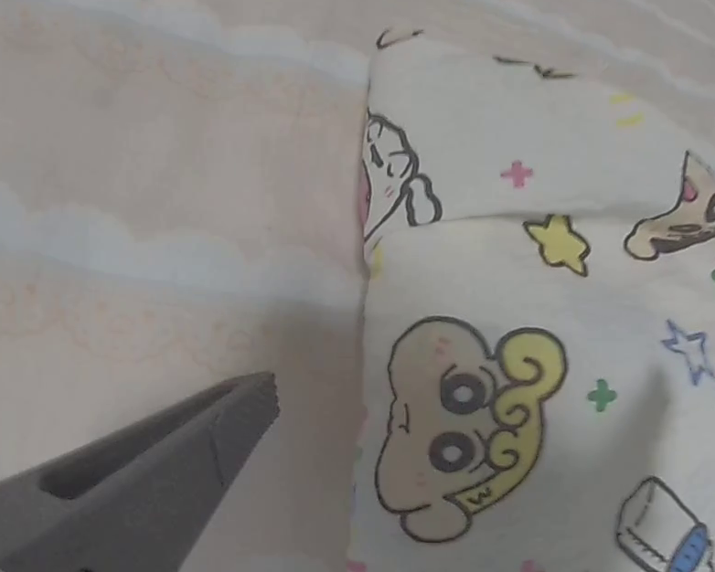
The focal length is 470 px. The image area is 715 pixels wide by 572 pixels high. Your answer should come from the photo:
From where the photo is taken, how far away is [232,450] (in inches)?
3.73

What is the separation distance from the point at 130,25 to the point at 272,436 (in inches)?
5.00

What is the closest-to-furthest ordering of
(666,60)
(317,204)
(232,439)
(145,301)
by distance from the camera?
(232,439)
(145,301)
(317,204)
(666,60)

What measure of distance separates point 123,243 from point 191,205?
20mm

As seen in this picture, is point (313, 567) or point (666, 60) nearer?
point (313, 567)

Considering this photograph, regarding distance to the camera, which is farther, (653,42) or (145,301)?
(653,42)

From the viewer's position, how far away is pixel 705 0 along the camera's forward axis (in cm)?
31.7

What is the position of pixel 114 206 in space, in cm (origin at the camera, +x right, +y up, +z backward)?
(-6.4, 1.8, -12.2)

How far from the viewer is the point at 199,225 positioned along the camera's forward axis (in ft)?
0.42

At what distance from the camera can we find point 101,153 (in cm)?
12.4

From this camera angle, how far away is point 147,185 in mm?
126

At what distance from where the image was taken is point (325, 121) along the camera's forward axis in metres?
0.15

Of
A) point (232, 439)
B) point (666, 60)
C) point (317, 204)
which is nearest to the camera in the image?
point (232, 439)

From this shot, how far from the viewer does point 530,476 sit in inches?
3.83

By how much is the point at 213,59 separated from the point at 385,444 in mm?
121

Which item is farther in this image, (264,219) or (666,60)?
(666,60)

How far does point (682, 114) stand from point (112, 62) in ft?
0.94

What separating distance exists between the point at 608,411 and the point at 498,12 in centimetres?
18.7

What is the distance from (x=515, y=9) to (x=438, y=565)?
0.23 metres

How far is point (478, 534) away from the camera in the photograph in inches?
3.77

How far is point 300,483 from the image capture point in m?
0.12

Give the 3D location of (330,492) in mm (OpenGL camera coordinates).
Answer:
(-8, -50, -118)

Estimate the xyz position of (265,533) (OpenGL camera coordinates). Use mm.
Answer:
(-23, -57, -112)
